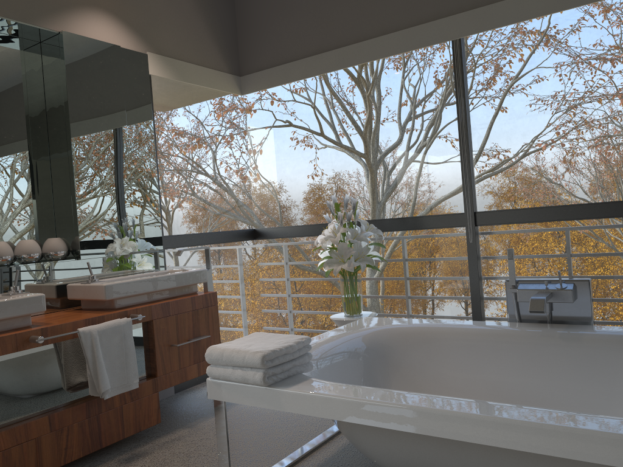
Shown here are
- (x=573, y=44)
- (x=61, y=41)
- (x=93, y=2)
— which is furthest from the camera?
(x=573, y=44)

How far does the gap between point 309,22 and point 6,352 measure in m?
2.98

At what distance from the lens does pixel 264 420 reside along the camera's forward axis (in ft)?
9.99

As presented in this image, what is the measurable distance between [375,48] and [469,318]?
4021 millimetres

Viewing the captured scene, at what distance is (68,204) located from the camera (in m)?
3.17

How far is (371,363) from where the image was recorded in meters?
2.75

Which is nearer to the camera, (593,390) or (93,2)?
(593,390)

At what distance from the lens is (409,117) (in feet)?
56.5

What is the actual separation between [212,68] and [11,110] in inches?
60.6

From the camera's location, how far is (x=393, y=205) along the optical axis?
18.7 ft

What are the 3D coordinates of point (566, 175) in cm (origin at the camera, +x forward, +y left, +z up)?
(469, -221, 46)

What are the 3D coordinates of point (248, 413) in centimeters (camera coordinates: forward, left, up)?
(317, 37, -109)

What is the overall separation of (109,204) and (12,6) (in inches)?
46.5

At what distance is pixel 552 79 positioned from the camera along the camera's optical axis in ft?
16.2

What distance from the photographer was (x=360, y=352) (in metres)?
2.73

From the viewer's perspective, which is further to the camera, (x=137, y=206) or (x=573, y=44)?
(x=573, y=44)

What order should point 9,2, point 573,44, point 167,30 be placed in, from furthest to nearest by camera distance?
point 573,44, point 167,30, point 9,2

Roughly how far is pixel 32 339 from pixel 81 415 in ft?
1.55

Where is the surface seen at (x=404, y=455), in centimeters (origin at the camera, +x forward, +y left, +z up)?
(199, -35, -84)

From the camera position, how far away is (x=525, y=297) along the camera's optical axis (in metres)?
2.70

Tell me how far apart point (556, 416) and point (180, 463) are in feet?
5.86

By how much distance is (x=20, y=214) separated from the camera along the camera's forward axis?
3091 mm

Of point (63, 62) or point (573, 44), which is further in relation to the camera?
point (573, 44)
